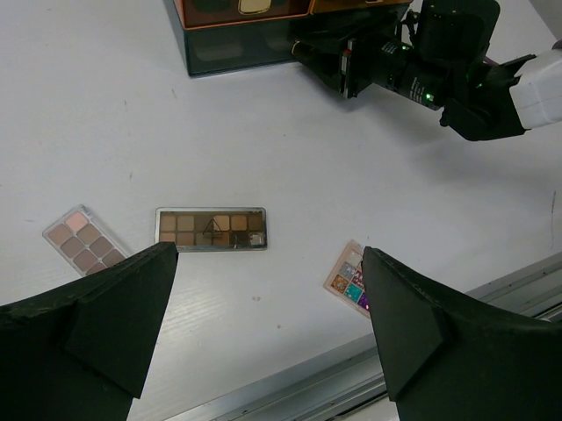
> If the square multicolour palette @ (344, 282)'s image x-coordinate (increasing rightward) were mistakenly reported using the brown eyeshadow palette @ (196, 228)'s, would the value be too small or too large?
too small
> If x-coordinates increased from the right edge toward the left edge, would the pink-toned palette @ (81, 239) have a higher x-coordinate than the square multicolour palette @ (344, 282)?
yes
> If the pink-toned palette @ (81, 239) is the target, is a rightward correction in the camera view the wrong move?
yes
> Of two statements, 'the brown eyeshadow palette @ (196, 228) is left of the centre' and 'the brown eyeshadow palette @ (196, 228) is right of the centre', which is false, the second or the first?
the second
